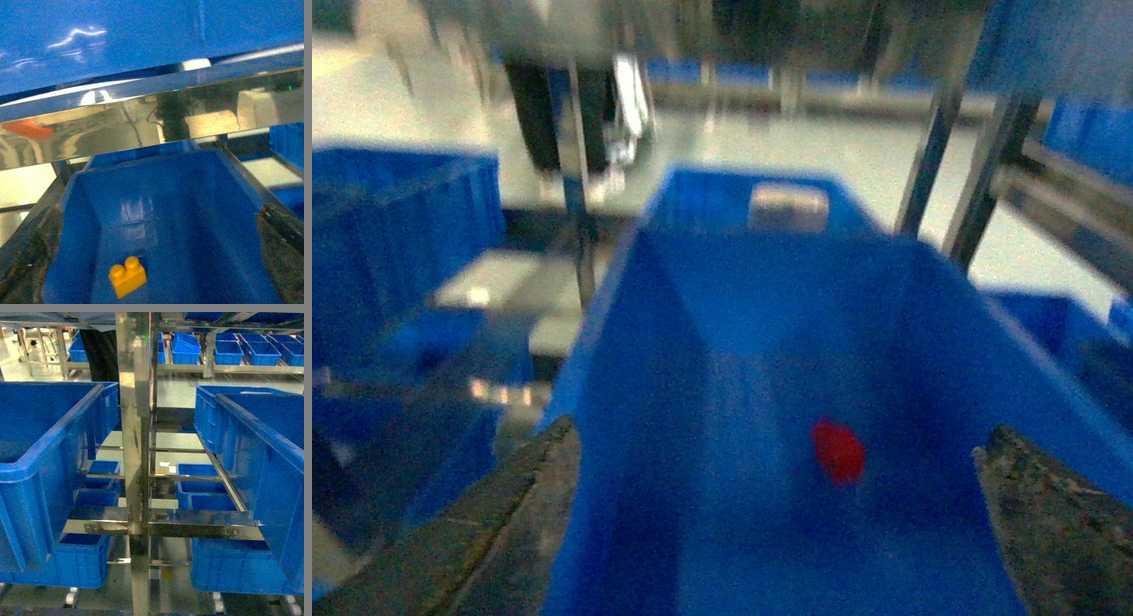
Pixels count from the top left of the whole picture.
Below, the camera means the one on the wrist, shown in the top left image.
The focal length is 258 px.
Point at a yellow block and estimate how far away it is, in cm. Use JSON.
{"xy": [128, 276], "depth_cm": 47.1}
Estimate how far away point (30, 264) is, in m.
0.073
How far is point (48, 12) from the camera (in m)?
0.168
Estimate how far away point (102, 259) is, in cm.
57.8
